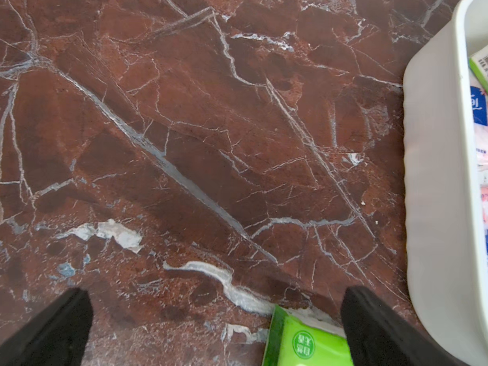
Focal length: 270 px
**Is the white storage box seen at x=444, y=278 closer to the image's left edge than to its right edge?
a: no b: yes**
a: no

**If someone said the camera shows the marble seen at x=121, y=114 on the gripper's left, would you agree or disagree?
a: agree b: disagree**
a: agree

